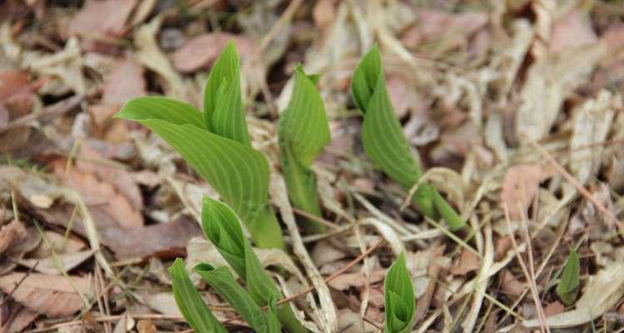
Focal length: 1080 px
> how far is it the small green sprout at (217, 146) to pixel (588, 150)
Tell me briefly.
approx 25.2 centimeters
> Guess how far the bleached dry leaf at (552, 88) is from the lens. Tell me briefly.
Close to 72.9 centimeters.
> Camera distance of the green leaf at (393, 138)? Tell me briefly.
It's about 59.8 centimeters away.
> Does the small green sprout at (217, 146) appear closer to the camera than the dry brown leaf at (103, 187) in this picture? Yes or no?
yes
> What's the distance from my viewpoint to pixel (588, 150)? Tell me briefly.
Roughly 66.7 centimeters from the viewpoint.
